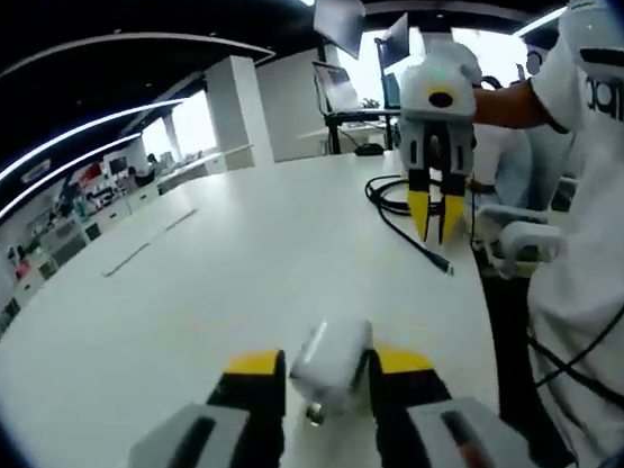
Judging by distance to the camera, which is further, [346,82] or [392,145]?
[392,145]

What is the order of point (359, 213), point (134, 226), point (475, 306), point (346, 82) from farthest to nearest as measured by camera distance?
point (346, 82) > point (134, 226) > point (359, 213) > point (475, 306)

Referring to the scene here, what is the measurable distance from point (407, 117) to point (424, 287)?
7.00 inches

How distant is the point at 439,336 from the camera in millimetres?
137

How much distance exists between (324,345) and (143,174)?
145.36 inches

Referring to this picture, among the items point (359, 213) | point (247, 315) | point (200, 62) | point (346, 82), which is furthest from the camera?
point (200, 62)

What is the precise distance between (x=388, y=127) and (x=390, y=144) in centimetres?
15.3

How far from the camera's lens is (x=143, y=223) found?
63.0cm

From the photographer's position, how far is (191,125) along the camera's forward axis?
4995 millimetres

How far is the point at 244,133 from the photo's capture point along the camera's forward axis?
163.84 inches

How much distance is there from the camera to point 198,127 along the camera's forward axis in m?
5.01

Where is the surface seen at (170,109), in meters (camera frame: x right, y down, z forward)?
(-3.850, -3.349, 4.884)

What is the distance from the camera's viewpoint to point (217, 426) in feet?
0.15

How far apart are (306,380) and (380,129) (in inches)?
74.42

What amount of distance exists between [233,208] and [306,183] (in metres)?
0.18

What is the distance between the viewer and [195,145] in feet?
17.11

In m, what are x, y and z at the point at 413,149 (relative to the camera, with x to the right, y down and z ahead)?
(0.105, -0.090, 0.222)

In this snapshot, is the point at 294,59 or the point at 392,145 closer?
the point at 392,145

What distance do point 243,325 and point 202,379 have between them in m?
0.06

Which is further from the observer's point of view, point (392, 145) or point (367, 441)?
point (392, 145)

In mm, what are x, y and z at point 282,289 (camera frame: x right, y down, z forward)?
(-28, 53, 223)

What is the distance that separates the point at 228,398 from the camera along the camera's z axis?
62mm

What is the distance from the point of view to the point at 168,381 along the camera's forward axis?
0.456ft
